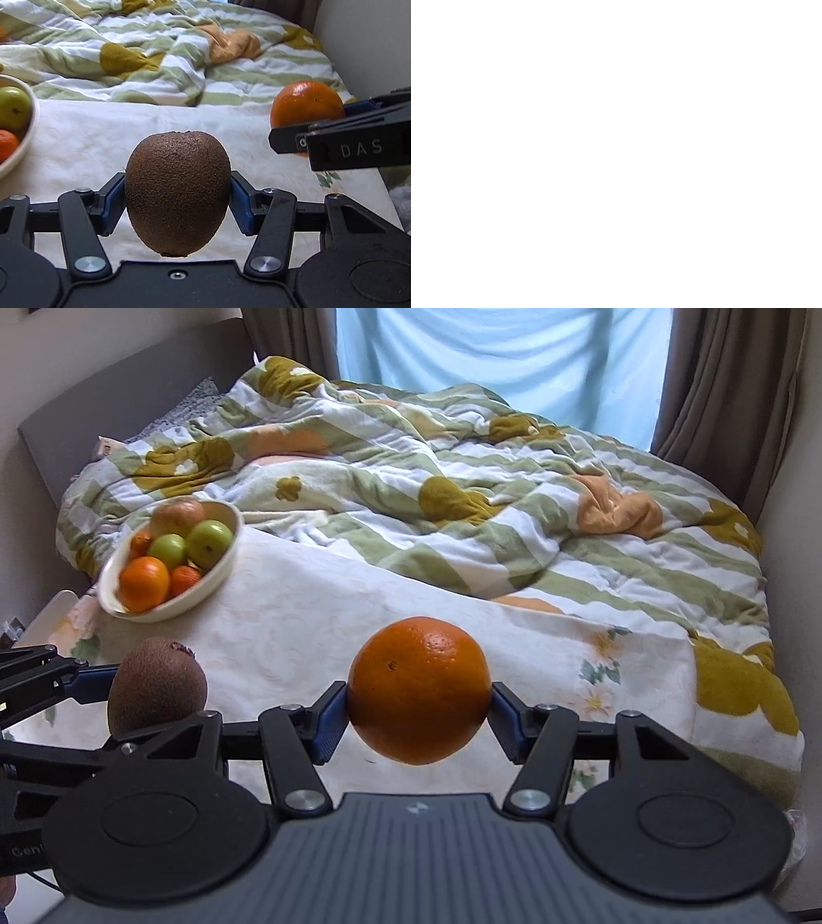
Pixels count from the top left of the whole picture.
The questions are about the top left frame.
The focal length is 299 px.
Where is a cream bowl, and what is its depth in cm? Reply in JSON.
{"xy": [26, 135], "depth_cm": 28.0}
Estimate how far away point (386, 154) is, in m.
0.111
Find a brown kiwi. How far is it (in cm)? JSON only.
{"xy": [178, 191], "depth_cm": 11.5}
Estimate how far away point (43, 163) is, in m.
0.297
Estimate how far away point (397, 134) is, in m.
0.105
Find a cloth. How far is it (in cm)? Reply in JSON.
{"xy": [98, 135], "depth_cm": 33.9}
